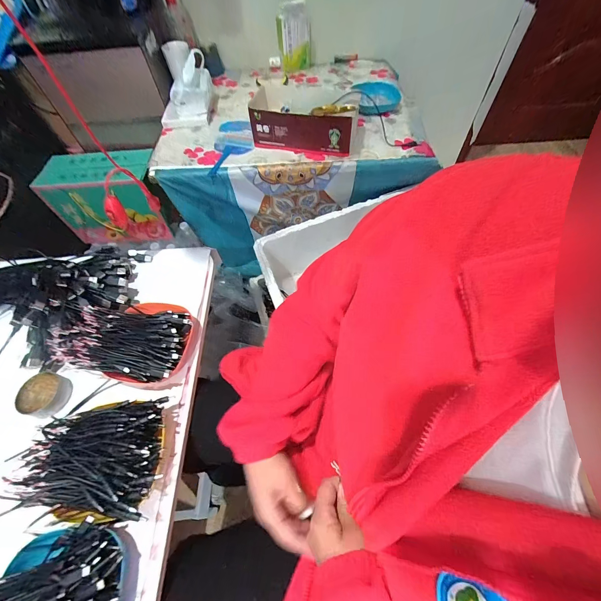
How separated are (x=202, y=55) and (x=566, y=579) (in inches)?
44.70

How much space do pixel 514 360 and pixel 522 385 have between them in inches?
0.53

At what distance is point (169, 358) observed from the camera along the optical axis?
1.395 ft

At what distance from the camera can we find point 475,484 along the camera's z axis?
18.5cm

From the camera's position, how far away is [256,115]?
0.667 metres

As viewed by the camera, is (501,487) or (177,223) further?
(177,223)

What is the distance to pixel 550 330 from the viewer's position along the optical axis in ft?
0.475

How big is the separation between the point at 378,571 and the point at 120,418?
34.1cm

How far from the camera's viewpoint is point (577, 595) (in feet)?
0.432

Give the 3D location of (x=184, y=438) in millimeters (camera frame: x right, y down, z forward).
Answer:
(-168, 200, 416)

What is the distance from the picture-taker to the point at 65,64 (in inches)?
28.44

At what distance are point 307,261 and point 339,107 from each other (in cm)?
40.7

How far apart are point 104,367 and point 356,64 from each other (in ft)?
3.740

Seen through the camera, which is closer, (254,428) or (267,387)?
(254,428)

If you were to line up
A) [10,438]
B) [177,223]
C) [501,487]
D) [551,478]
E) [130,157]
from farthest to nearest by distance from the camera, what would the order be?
[177,223] > [130,157] > [10,438] > [501,487] > [551,478]

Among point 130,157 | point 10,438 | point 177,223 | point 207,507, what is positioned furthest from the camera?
point 177,223

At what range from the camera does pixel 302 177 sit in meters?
0.729

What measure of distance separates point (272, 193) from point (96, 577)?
2.492 ft

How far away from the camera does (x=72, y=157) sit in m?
0.839

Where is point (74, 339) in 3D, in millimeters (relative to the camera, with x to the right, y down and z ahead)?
(-342, 59, 435)

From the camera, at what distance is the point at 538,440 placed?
6.30 inches

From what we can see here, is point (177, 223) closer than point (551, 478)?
No

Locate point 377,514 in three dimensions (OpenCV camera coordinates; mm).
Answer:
(62, 172, 232)
